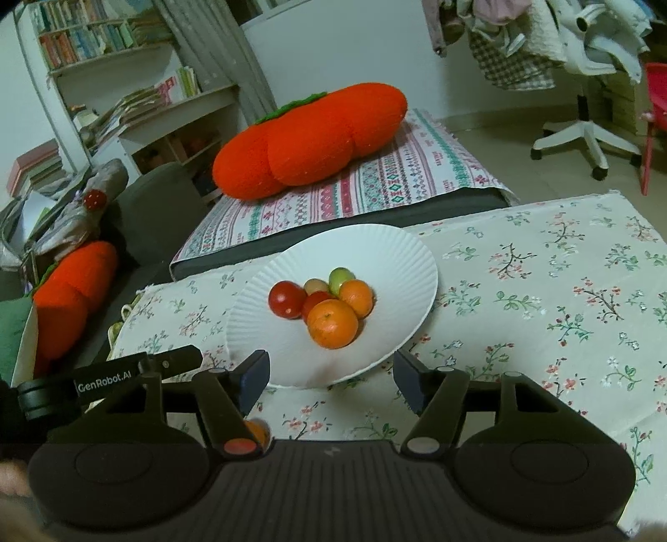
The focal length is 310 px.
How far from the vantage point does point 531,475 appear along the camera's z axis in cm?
4.0

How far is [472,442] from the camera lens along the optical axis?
53 millimetres

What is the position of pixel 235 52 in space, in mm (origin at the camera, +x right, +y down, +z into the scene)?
(-554, -1338, 1369)

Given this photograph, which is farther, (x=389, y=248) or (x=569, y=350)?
(x=389, y=248)

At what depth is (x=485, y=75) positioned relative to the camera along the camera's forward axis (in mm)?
881

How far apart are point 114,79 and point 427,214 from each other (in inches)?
70.25

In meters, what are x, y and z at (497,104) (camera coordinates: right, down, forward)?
(0.956, -1.027, 1.377)

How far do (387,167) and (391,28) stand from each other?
4.912 ft

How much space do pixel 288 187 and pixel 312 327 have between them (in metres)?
0.306

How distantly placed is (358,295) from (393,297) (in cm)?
3.3

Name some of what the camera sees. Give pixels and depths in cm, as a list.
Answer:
- white ribbed plate (375,250): 33.0 cm
- big orange plush pumpkin (308,142): 38.6 cm
- green fruit (340,278): 31.4 cm
- floral tablecloth (542,292): 24.0 cm

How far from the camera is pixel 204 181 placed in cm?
161.0

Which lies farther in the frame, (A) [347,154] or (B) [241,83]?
(B) [241,83]

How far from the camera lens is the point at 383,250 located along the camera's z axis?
0.324 metres

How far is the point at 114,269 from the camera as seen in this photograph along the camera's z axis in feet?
1.744

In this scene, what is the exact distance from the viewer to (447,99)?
4.794 feet

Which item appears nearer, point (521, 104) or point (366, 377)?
point (366, 377)

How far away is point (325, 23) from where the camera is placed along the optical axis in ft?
4.243
